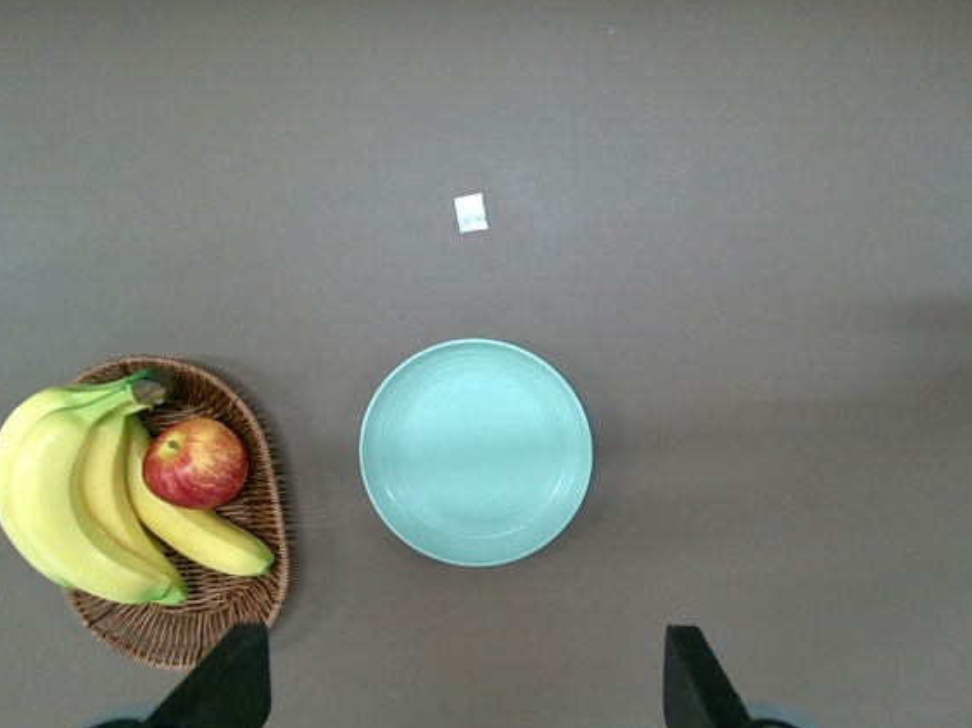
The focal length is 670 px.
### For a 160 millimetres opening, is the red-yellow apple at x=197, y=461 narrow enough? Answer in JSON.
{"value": true}

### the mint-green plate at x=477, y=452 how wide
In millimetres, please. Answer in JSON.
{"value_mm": 197}

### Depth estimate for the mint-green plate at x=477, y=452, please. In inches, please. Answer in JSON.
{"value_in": 23.2}

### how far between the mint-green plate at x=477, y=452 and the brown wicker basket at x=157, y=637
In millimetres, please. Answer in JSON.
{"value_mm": 336}

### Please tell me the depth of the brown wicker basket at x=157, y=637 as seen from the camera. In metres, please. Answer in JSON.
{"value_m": 0.602}

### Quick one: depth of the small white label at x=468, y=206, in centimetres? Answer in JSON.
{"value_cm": 56.5}

